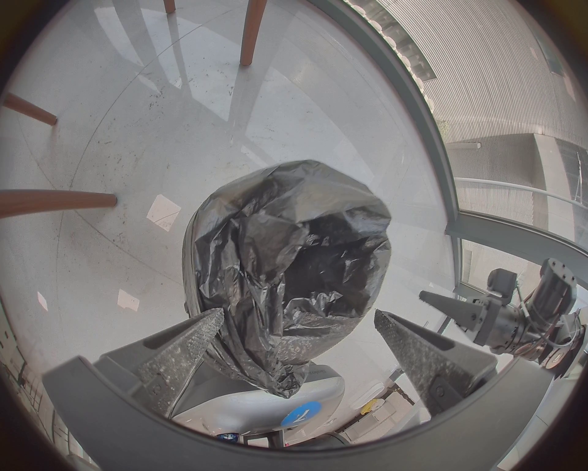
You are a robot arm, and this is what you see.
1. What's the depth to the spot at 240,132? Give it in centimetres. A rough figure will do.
27 centimetres
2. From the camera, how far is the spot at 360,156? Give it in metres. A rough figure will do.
0.39 metres
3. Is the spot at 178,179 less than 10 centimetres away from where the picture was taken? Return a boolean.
false
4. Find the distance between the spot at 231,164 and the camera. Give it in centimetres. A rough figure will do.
29 centimetres
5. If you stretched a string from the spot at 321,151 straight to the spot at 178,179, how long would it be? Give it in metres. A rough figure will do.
0.32 metres
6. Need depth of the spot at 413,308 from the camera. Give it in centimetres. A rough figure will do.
85 centimetres
